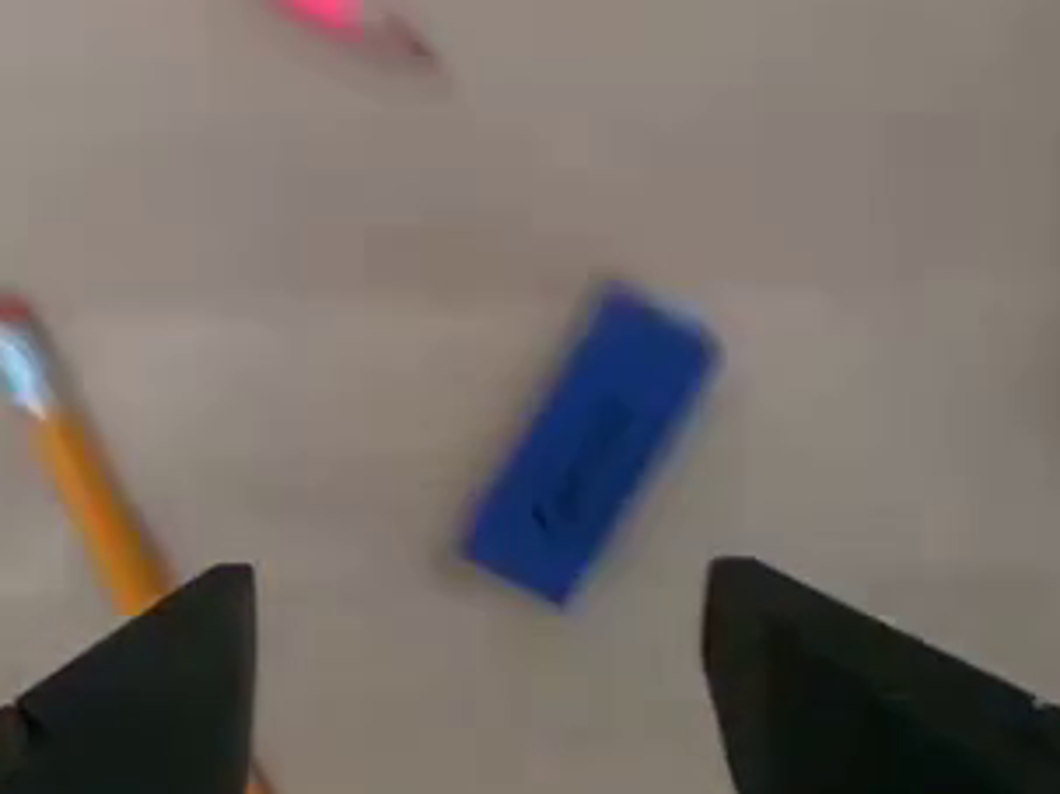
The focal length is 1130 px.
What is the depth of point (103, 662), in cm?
8.1
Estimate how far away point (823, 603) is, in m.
0.09
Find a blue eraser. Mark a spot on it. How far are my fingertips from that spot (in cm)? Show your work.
Where the fingertips would meet: at (477, 602), depth ≈ 10.9 cm
Blue eraser: at (638, 365), depth ≈ 17.8 cm
Ahead = object depth - fingertip depth = 17.8 - 10.9 = 6.9 cm
Right of the fingertips ≈ 3.2 cm
Down from the fingertips ≈ -2.6 cm
Total distance = √(ahead² + right² + down²) = √(6.9² + 3.2² + (-2.6)²) = 8.0 cm
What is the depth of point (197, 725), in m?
0.08
